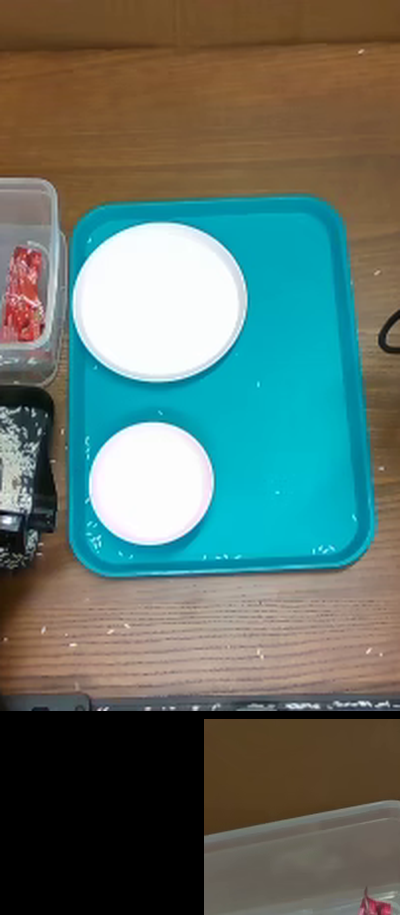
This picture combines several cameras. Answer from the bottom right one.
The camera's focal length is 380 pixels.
The surface at (244, 857) is it farther from camera than the surface at (247, 790)? True or false?
False.
Could you estimate how far the surface at (242, 874) is from the camera?
I'd say 388 mm.
the depth at the surface at (395, 913)?
355 mm.
Depth of the surface at (282, 852) from the viewer?
Roughly 374 mm from the viewpoint.
I want to know how far the surface at (223, 856) is from the camera.
Around 380 mm.
What's the range from the camera to the surface at (352, 840)?
About 360 mm.
how far between the surface at (223, 856) and the surface at (352, 840)
Somewhere around 119 mm.
